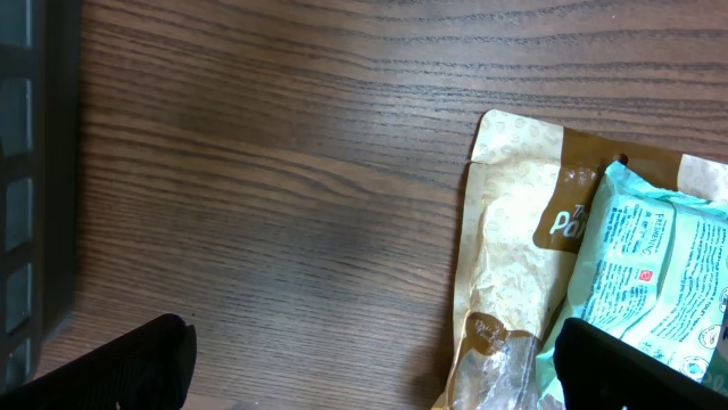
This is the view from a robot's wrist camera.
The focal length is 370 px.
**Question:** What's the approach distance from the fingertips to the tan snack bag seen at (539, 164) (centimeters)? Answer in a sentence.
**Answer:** In the pointing direction, the distance still to close between the jaws and the tan snack bag seen at (539, 164) is 10.7 centimeters.

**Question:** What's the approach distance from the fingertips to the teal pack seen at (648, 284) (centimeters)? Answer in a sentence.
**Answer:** In the pointing direction, the distance still to close between the jaws and the teal pack seen at (648, 284) is 7.0 centimeters.

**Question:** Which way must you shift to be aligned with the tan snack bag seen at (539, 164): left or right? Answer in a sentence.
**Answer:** Relative to the end effector, the tan snack bag seen at (539, 164) falls on the right.

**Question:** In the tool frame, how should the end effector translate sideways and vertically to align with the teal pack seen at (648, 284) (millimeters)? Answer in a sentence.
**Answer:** The sideways and vertical offset from the gripper's axis to the teal pack seen at (648, 284) is 136 millimeters right and 38 millimeters down.

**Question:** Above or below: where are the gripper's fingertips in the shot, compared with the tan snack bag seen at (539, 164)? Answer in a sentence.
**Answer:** In the shot, the gripper's fingertips are below the tan snack bag seen at (539, 164).

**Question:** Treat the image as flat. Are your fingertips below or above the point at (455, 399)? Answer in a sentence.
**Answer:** In the image, the fingertips are above the point at (455, 399).

